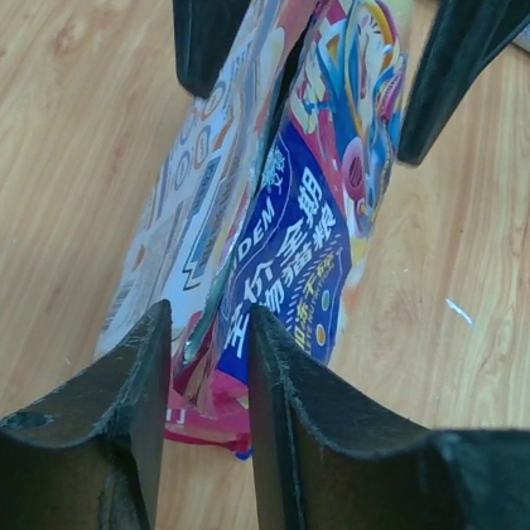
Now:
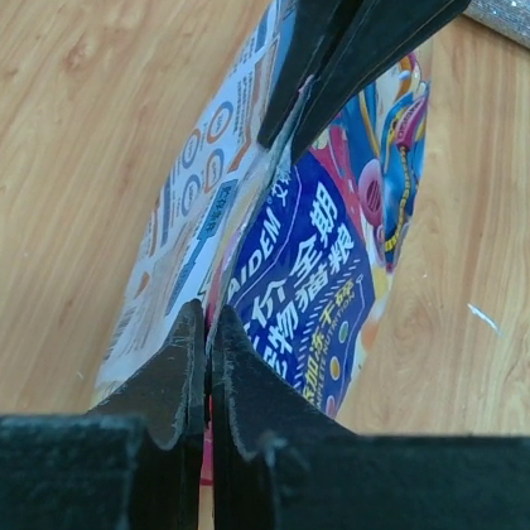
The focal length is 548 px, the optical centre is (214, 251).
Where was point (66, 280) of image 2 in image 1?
[54, 268]
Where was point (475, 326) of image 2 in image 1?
[451, 320]
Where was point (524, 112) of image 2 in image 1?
[508, 109]
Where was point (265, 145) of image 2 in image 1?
moved
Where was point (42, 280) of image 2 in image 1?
[30, 267]
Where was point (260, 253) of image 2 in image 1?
moved
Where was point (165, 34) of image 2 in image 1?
[156, 18]
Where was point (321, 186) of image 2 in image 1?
moved
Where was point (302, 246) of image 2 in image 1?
moved
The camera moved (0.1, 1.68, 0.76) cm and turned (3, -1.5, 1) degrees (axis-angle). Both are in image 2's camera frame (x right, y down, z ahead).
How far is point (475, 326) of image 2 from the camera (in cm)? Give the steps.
Match in image 1: (451, 320)
Lens distortion: small
Corrected for the turn = (451, 320) rotated by (-3, 1.5, -1) degrees = (472, 346)
Parallax in y = 346 - 326 = 20 px
Pixels from centre = 346 - 251 = 95 px
Depth = (focal length * move down - pixels from centre * move ahead) / parallax = (548 * 1.68 - 95 * 0.76) / 20 = (920.64 - 72.2) / 20 = 848.44 / 20 = 42.4 cm
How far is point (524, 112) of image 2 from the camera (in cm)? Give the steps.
Match in image 1: (508, 109)
Lens distortion: small
Corrected for the turn = (508, 109) rotated by (-3, 1.5, -1) degrees = (521, 132)
Parallax in y = 132 - 112 = 20 px
Pixels from centre = 132 - 251 = -119 px
Depth = (focal length * move down - pixels from centre * move ahead) / parallax = (548 * 1.68 - (-119) * 0.76) / 20 = (920.64 - (-90.44)) / 20 = 1011.08 / 20 = 50.6 cm
